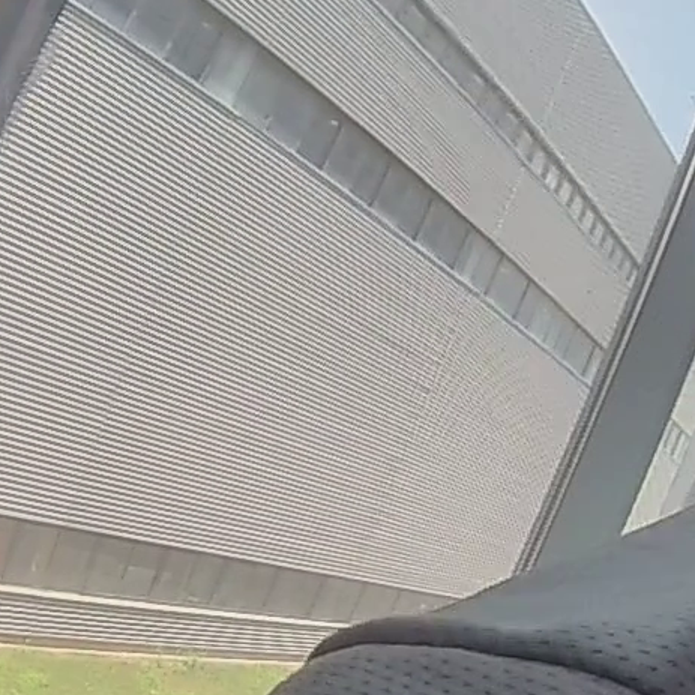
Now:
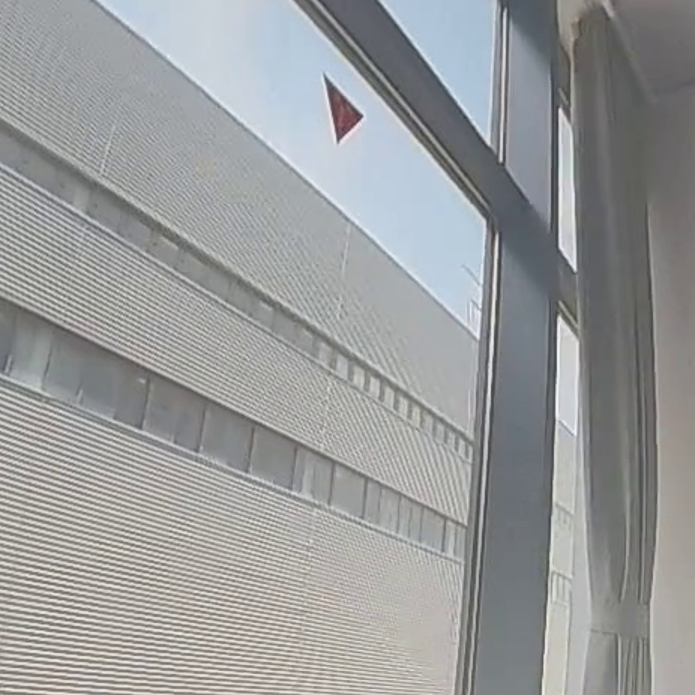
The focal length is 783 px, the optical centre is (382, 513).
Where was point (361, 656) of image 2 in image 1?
[467, 448]
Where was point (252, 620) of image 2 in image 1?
[382, 372]
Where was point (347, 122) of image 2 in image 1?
out of view
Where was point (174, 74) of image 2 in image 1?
out of view
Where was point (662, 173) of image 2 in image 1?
out of view
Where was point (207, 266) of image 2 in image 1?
[425, 17]
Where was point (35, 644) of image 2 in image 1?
[173, 335]
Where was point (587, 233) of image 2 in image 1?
out of view
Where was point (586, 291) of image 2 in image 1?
out of view
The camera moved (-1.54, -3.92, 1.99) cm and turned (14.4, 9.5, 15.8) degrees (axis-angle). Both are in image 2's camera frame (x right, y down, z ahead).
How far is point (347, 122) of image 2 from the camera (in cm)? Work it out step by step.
Same point in image 1: out of view, so can't triangulate
Depth by eye ~ 119.8 cm
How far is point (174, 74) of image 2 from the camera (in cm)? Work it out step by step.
Same point in image 1: out of view, so can't triangulate
Depth by eye ~ 89.9 cm
